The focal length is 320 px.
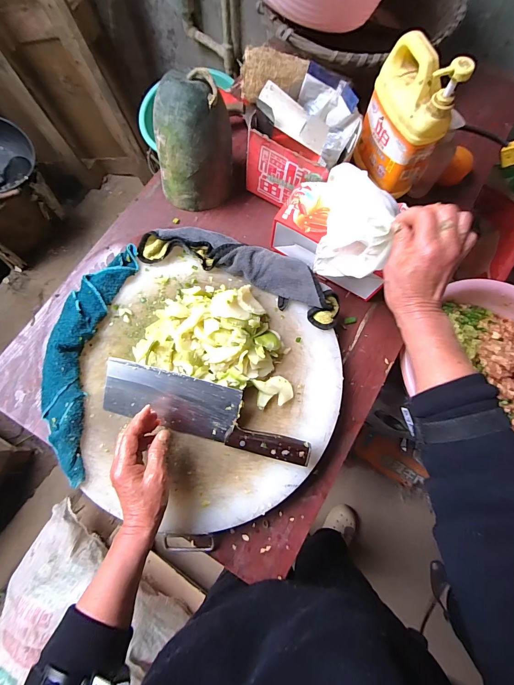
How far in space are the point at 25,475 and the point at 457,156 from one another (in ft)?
5.793

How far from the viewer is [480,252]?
45.96 inches

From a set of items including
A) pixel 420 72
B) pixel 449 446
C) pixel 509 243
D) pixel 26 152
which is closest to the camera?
pixel 449 446

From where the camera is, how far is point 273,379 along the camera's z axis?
50.0cm

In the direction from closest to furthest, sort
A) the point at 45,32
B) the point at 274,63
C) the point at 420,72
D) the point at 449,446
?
the point at 449,446, the point at 420,72, the point at 274,63, the point at 45,32

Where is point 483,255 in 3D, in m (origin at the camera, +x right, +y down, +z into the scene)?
(0.825, -0.318, 1.155)

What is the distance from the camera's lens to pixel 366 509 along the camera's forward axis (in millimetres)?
1294

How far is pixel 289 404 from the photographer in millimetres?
506

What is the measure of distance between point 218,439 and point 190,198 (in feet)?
1.516

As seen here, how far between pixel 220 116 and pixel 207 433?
520 millimetres

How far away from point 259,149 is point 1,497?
1579mm

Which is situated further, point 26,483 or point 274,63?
point 26,483

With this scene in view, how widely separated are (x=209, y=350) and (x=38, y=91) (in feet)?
5.557

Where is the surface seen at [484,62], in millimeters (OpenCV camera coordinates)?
(630, -774, 877)

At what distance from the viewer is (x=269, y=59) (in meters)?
0.641

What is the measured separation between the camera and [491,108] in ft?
2.376

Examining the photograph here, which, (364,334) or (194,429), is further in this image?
(364,334)

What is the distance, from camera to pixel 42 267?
5.589 ft

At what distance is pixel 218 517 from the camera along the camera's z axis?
18.08 inches

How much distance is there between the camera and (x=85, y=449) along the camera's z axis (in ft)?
1.573

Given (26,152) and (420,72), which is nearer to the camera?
(420,72)

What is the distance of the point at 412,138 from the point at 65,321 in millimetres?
620

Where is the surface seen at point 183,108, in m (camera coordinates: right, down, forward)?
(-0.114, -0.364, 0.494)
